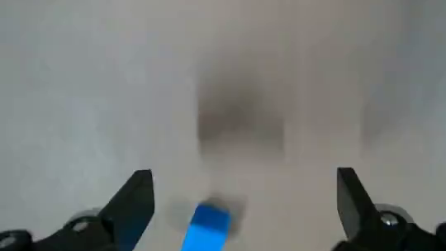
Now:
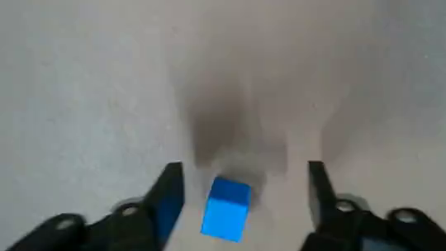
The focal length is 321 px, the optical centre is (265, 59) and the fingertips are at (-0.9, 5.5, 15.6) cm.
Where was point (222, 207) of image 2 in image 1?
[201, 234]
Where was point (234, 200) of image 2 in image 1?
[213, 227]
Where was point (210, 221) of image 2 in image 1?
[188, 247]
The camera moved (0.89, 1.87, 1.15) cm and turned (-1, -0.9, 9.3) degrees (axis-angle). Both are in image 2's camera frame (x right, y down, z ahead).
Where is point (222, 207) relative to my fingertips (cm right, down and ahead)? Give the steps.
Same point in image 1: (201, 234)
Lens distortion: small
With the camera's turn undone = (201, 234) rotated by (1, 0.9, -9.3) degrees = (235, 234)
Shift in y = 234 - 207 = 27 px
Pixels from centre = 234 - 59 = 175 px
Depth = (focal length * move down - pixels from centre * move ahead) / shift = (321 * 1.87 - 175 * 1.15) / 27 = (600.27 - 201.25) / 27 = 399.02 / 27 = 14.8 cm
Right of the camera = (x - centre x) * depth / focal length = (222 - 265) * 14.8 / 321 = -2.0 cm
Down from the camera = (y - centre y) * depth / focal length = (207 - 59) * 14.8 / 321 = 6.8 cm
From the fingertips = (right, down, depth) - fingertips = (-2.0, 6.8, 14.8) - (-0.9, 5.5, 15.6) = (-1.1, 1.3, -0.8) cm
Between the fingers? maybe
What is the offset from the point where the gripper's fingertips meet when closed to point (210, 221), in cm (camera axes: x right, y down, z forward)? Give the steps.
Same point in image 1: (188, 247)
Lens distortion: small
With the camera's turn undone = (188, 247) rotated by (1, 0.9, -9.3) degrees = (225, 248)
Shift in y = 248 - 221 = 27 px
Pixels from centre = 248 - 59 = 189 px
Depth = (focal length * move down - pixels from centre * move ahead) / shift = (321 * 1.87 - 189 * 1.15) / 27 = (600.27 - 217.35) / 27 = 382.92 / 27 = 14.2 cm
Right of the camera = (x - centre x) * depth / focal length = (210 - 265) * 14.2 / 321 = -2.4 cm
Down from the camera = (y - centre y) * depth / focal length = (221 - 59) * 14.2 / 321 = 7.2 cm
From the fingertips = (right, down, depth) - fingertips = (-2.4, 7.2, 14.2) - (-0.9, 5.5, 15.6) = (-1.5, 1.7, -1.4) cm
Between the fingers? maybe
